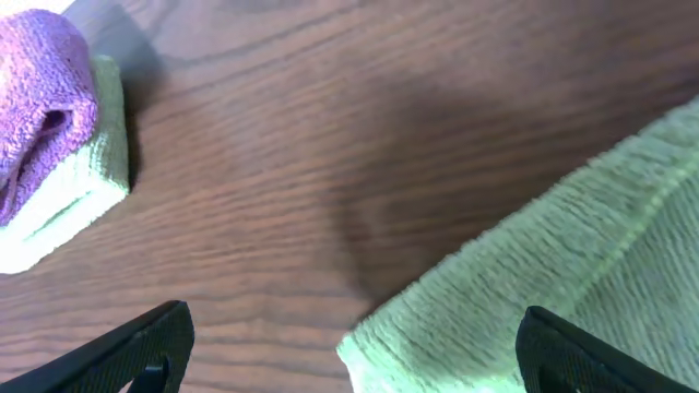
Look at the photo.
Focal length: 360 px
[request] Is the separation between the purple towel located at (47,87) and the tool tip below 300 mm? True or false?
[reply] True
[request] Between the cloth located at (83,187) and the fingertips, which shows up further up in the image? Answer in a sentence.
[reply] The cloth located at (83,187) is further up in the image.
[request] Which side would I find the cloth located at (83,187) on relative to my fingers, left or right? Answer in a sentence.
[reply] For alignment with the cloth located at (83,187), the direction of travel is left.
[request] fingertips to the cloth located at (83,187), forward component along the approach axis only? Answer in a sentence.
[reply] In the gripper's forward direction, the gap from the tips to the cloth located at (83,187) measures 116 mm.
